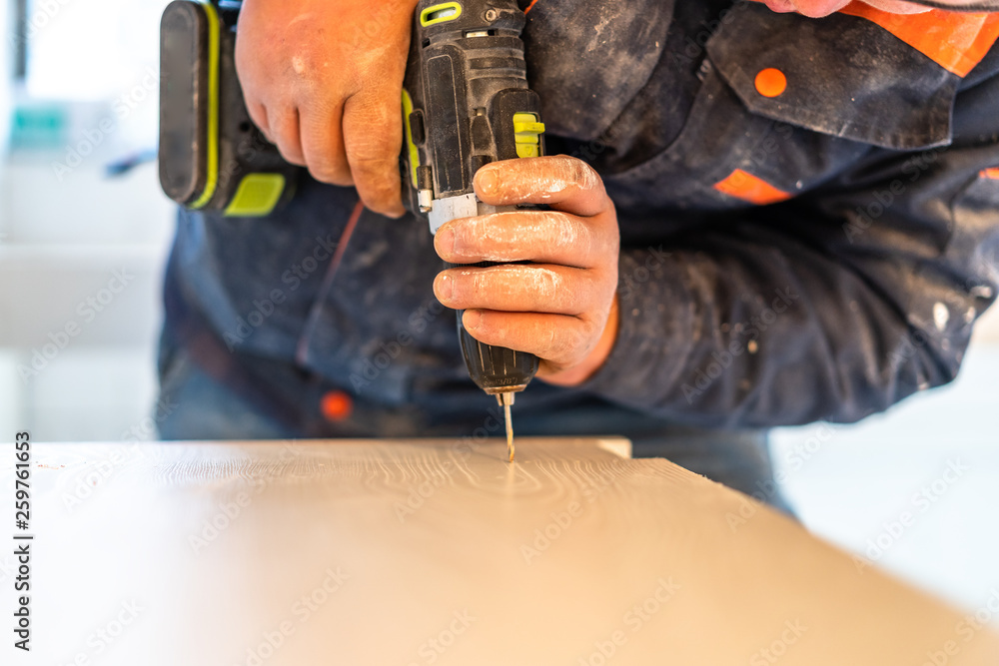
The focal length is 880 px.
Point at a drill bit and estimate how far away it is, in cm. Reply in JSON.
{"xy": [509, 421], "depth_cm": 36.6}
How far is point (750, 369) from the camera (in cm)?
47.3
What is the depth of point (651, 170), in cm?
42.1
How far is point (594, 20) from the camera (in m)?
0.362
